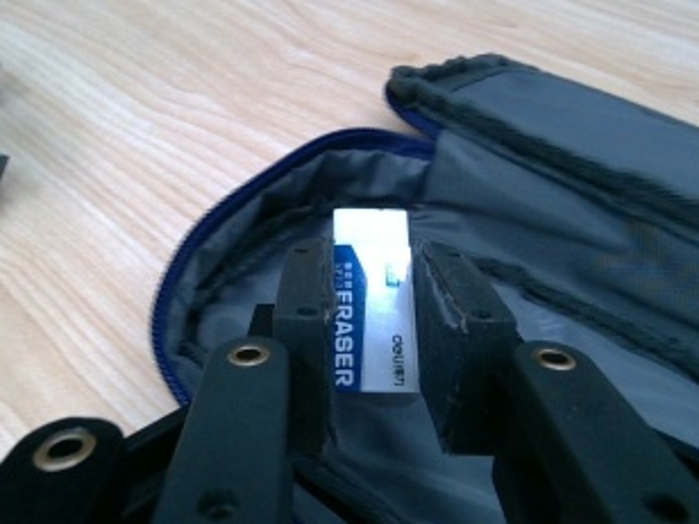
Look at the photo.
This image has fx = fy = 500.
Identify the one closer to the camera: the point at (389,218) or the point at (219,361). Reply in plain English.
It's the point at (219,361).
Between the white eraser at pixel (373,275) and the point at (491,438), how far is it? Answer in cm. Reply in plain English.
Close to 3.6 centimeters.
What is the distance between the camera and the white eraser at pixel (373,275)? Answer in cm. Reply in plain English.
Approximately 9.7 centimeters.
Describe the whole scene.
Two dark gripper jaws hold a boxy eraser with a blue and white sleeve in the middle of the view. Beneath it is an unzipped fabric case with a grey lining and a blue zipper edge. The case lies on a light surface that looks like wood.
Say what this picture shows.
A black gripper is holding a blue and white eraser over an open, dark grey fabric case.
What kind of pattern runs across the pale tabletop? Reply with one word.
Woodgrain
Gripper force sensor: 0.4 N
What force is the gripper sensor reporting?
The gripper force sensor reads 0.4 N.
